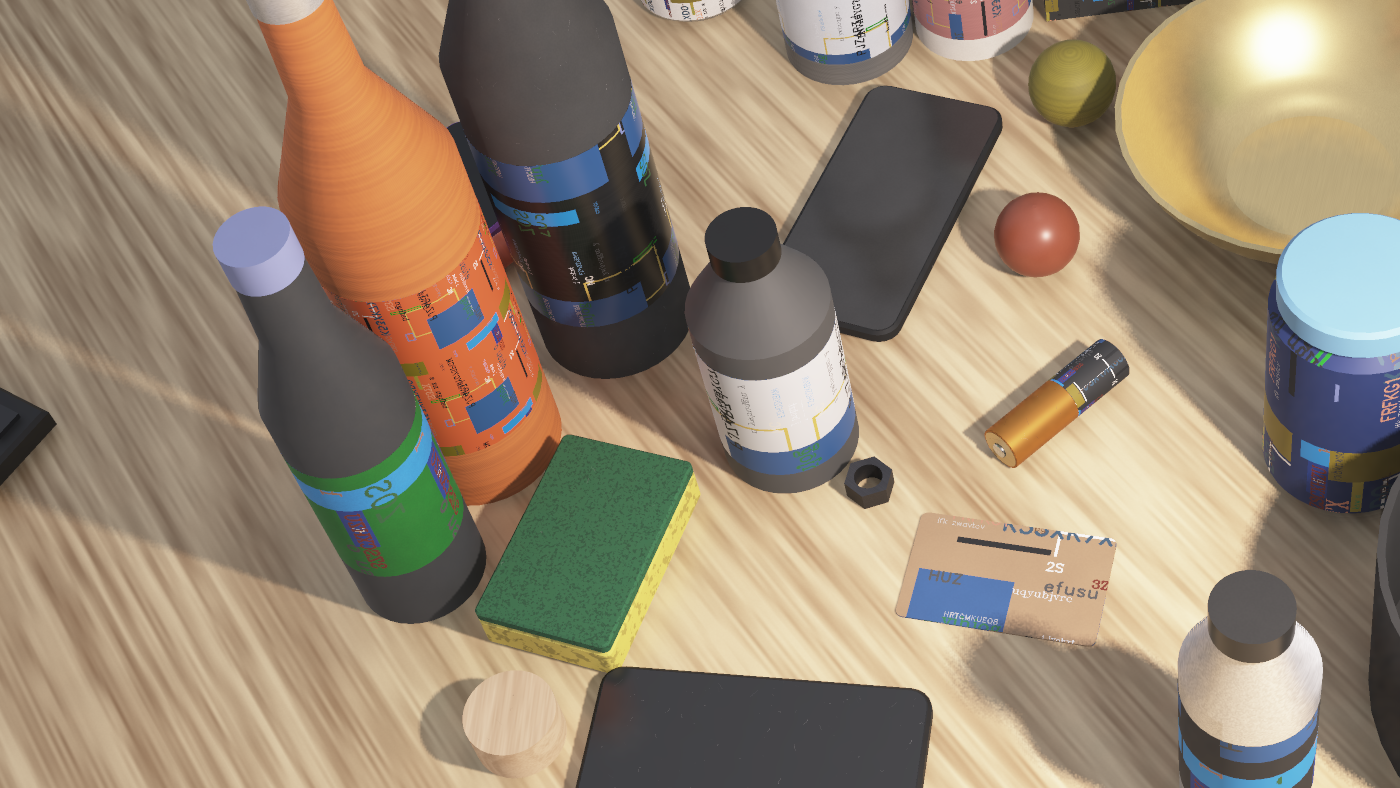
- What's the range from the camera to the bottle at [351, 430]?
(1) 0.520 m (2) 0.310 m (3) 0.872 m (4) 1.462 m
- (3)
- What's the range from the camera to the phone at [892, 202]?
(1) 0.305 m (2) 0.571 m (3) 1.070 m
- (3)
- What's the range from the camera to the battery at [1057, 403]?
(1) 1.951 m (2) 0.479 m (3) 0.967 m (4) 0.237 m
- (3)
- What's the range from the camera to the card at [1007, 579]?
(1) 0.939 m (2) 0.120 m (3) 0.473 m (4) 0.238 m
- (1)
